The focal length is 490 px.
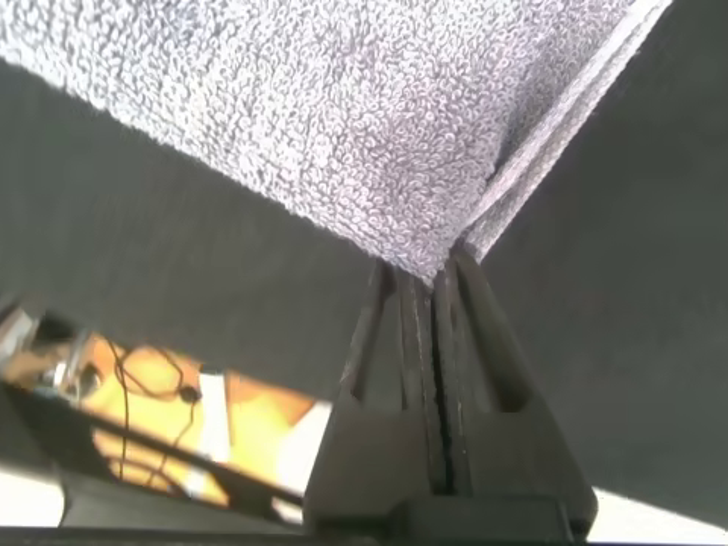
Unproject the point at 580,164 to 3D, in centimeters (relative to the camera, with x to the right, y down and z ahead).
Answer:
(7.0, -3.5, 15.7)

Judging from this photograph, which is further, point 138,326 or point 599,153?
point 138,326

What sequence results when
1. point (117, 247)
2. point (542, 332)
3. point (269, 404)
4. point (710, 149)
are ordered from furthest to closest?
point (269, 404)
point (542, 332)
point (117, 247)
point (710, 149)

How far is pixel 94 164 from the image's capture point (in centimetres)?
16.2

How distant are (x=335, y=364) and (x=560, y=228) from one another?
4.34 inches

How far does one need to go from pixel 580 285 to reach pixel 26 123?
0.197m

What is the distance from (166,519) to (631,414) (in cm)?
22.5

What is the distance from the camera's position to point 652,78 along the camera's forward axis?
140mm

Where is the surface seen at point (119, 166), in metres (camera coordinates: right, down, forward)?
(-0.079, -0.035, 0.162)

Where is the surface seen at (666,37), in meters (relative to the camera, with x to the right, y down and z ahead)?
(0.084, -0.065, 0.133)

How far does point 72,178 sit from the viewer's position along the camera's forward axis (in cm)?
16.5

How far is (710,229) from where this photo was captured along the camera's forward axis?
171 millimetres

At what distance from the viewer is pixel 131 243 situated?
0.181 m

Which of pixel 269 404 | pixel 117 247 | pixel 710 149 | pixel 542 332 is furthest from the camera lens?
pixel 269 404

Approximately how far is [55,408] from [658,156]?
264 millimetres

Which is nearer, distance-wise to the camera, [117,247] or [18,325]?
[117,247]

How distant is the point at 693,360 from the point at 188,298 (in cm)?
21.9

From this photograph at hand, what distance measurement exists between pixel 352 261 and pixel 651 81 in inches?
4.38

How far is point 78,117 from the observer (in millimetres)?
152

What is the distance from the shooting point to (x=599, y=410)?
9.28 inches

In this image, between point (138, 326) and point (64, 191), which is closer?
point (64, 191)

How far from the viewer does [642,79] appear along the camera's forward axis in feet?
0.461

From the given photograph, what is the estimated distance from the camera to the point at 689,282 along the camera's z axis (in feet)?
0.609
